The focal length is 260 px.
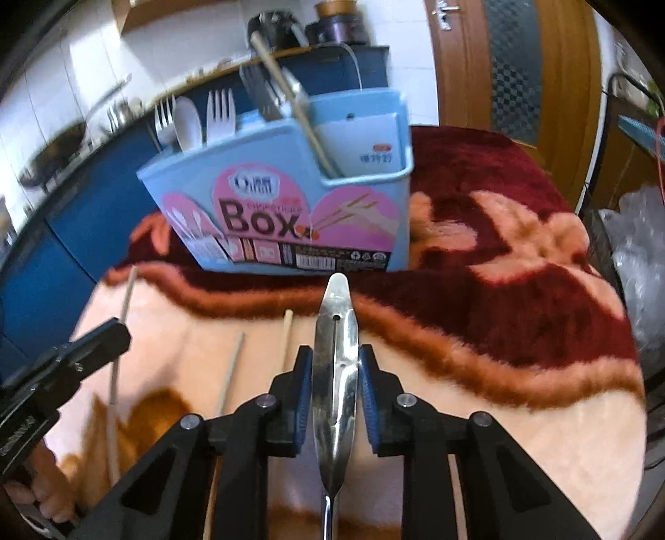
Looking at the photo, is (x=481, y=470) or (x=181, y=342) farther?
(x=181, y=342)

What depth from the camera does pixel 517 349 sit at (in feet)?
0.36

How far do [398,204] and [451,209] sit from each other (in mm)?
94

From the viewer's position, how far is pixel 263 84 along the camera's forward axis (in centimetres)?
11.7

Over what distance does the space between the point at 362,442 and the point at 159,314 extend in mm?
189

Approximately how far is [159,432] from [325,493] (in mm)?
116

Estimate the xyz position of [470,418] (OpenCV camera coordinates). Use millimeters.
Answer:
(45, 42, 66)

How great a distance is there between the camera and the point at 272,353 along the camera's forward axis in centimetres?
14.3

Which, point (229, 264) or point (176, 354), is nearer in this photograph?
point (176, 354)

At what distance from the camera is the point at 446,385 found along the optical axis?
4.37 inches

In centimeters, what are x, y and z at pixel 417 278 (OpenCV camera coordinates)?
(5.3, -0.7, 15.5)

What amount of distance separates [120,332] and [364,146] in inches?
7.59

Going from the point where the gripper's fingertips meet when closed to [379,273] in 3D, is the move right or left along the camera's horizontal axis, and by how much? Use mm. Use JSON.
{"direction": "right", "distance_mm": 29}

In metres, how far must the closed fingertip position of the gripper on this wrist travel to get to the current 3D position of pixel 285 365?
0.03

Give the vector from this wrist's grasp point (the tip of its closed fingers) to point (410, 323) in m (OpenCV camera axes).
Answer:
(0.042, -0.017, 0.008)

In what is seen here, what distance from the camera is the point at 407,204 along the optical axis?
13.3cm

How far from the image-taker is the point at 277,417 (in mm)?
74

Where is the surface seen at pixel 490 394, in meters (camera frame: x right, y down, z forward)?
(0.078, 0.053, 0.101)

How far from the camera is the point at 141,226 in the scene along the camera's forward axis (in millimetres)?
313

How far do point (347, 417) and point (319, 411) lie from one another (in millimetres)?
13

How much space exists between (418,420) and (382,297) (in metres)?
0.09

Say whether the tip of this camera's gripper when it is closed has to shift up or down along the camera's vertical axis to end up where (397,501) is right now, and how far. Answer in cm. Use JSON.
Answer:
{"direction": "down", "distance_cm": 5.9}

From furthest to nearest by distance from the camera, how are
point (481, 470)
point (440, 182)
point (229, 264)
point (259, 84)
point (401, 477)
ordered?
point (440, 182)
point (229, 264)
point (259, 84)
point (401, 477)
point (481, 470)

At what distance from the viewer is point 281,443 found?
6.5 cm

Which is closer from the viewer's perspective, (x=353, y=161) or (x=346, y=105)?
(x=346, y=105)

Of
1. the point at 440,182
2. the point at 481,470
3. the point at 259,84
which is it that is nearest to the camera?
the point at 481,470

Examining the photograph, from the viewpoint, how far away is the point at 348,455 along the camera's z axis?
3.72 inches
